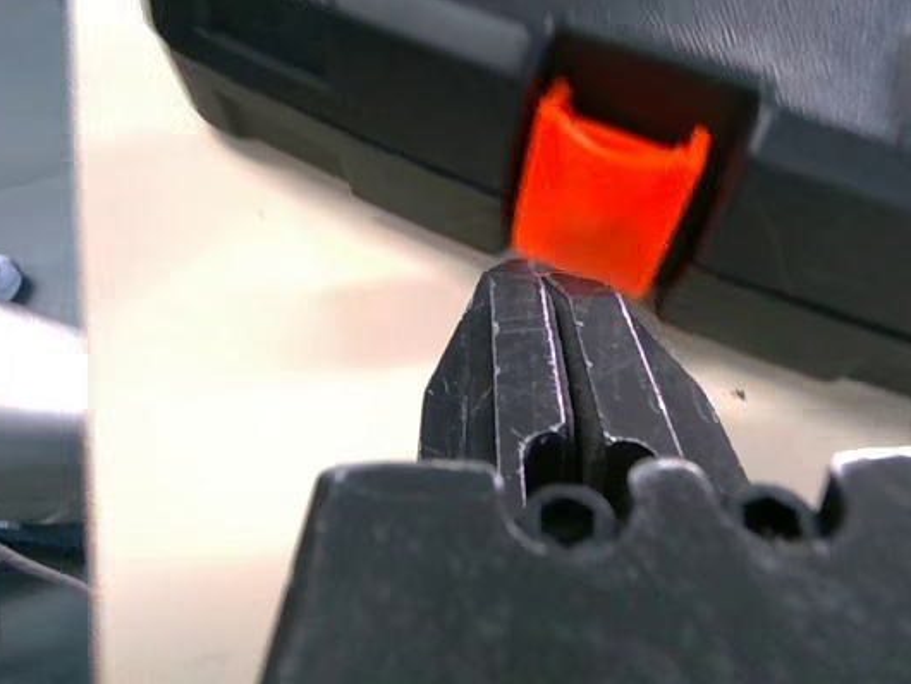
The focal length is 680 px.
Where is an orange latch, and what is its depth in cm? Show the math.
Pixel: (605, 193)
Edge pixels: (525, 164), (680, 216)
Size in pixels = √((680 - 525)² + (216 - 164)²) = 163 px
True size ≈ 2.9 cm
Distance from the camera = focal length × true size / size in pixels = 680 × 2.9 / 163 = 12.1 cm
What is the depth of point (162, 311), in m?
0.146
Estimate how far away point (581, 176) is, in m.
0.118
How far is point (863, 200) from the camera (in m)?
0.103
